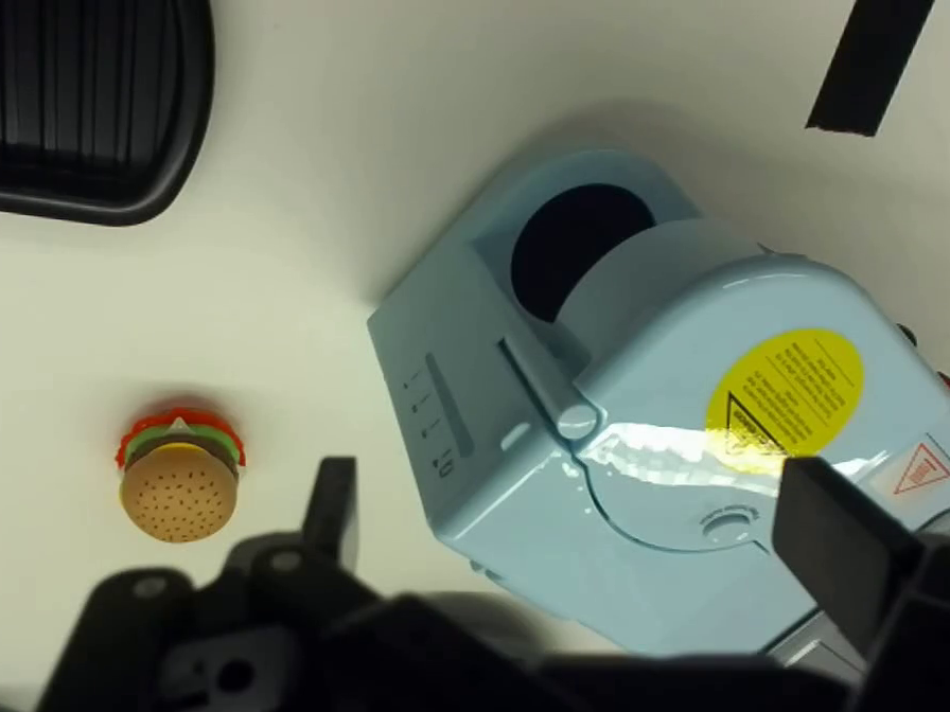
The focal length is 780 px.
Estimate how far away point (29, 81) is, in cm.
38.0
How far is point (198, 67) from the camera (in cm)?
37.5
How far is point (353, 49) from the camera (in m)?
0.401
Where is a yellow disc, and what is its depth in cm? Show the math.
Pixel: (788, 393)
Edge pixels: (722, 462), (845, 339)
Apparent span = sqrt((845 - 722)^2 + (462 - 339)^2) = 174 px
Physical span: about 6.4 cm
Distance = focal length * physical span / apparent span = 780 * 6.4 / 174 = 28.7 cm
